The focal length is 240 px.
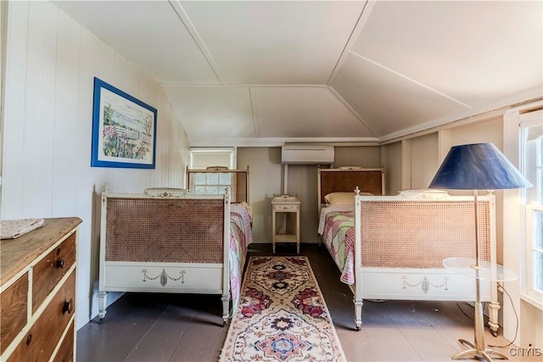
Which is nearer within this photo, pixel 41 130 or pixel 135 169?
pixel 41 130

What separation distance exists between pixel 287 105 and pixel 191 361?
2.89 m

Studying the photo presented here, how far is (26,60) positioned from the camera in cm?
142

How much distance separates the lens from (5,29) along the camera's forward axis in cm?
131

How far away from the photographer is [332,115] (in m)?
3.51

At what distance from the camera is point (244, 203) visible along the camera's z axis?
3.73 m

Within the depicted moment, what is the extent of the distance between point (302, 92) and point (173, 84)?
1575 mm

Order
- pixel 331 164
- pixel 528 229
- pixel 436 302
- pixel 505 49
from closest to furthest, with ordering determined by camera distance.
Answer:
pixel 505 49 → pixel 528 229 → pixel 436 302 → pixel 331 164

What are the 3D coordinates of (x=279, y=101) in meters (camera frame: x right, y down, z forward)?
(0.11, -1.06, 3.23)

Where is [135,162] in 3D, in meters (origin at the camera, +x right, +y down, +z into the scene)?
(-1.39, -0.19, 2.48)

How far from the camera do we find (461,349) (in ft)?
5.35

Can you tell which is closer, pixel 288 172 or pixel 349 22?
pixel 349 22

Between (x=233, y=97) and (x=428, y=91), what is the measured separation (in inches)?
85.0

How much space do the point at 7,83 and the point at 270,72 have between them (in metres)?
1.96

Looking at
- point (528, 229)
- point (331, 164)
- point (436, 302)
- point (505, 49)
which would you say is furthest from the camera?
point (331, 164)

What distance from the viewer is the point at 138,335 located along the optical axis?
177cm

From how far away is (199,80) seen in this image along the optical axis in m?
2.78

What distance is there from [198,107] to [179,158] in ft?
2.85

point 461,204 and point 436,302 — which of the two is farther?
point 436,302

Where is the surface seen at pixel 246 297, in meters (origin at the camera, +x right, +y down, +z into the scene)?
(-0.24, 1.10, 2.29)

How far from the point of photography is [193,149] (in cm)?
420

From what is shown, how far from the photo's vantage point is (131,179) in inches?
96.4

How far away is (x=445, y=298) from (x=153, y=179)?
3.09m
